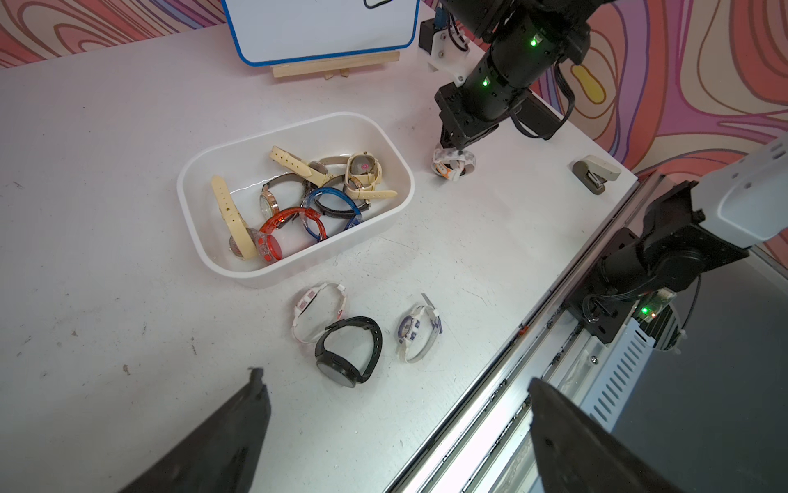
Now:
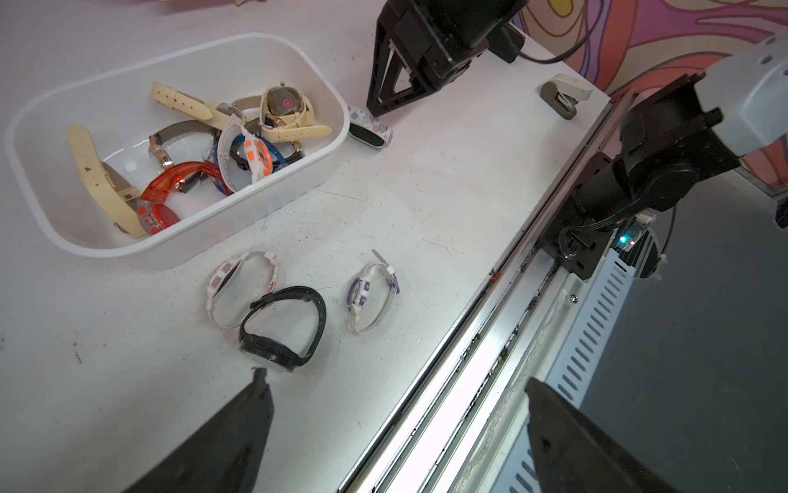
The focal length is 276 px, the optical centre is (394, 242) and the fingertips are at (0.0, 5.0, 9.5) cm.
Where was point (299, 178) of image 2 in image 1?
[370, 230]
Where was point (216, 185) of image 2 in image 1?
[303, 223]
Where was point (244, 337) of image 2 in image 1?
[324, 353]
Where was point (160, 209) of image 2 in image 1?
[270, 239]
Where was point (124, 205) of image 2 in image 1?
[247, 236]
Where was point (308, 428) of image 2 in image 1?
[359, 438]
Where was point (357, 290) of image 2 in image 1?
[409, 326]
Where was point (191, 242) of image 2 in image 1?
[286, 270]
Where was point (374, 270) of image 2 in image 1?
[423, 311]
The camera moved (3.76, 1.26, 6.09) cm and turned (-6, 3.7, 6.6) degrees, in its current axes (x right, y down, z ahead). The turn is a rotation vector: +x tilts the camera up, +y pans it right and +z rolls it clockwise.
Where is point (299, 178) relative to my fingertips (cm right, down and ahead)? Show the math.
Match in image 1: (370, 230)
Lens distortion: small
With the camera's turn undone = (370, 230) rotated by (6, -3.7, -6.6) degrees = (349, 205)
Shift in x = 349 - 299 = 50 px
Pixels from centre = 349 - 394 = -45 px
Depth = (focal length * move right - pixels from centre * move ahead) / shift = (276 * 3.76 - (-45) * 6.09) / 50 = (1037.76 - (-274.05)) / 50 = 1311.81 / 50 = 26.2 cm
Right of the camera: about -9.0 cm
Down from the camera: about -5.6 cm
Offset = (right, down, depth) - fingertips = (-9.0, -5.6, 26.2) - (0.0, 5.0, 9.5) = (-9.0, -10.6, 16.7) cm
Is that point where the fingertips would close? no
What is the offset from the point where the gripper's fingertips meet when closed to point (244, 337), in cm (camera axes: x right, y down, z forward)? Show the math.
Match in image 1: (324, 353)
Lens distortion: small
With the camera's turn undone = (324, 353) rotated by (6, -3.7, -6.6) degrees = (319, 330)
Shift in x = 319 - 244 = 75 px
Pixels from centre = 319 - 394 = -75 px
Depth = (focal length * move right - pixels from centre * move ahead) / shift = (276 * 3.76 - (-75) * 6.09) / 75 = (1037.76 - (-456.75)) / 75 = 1494.51 / 75 = 19.9 cm
Right of the camera: about -10.8 cm
Down from the camera: about 6.5 cm
Offset = (right, down, depth) - fingertips = (-10.8, 6.5, 19.9) - (0.0, 5.0, 9.5) = (-10.8, 1.5, 10.4) cm
Is that point where the fingertips would close? no
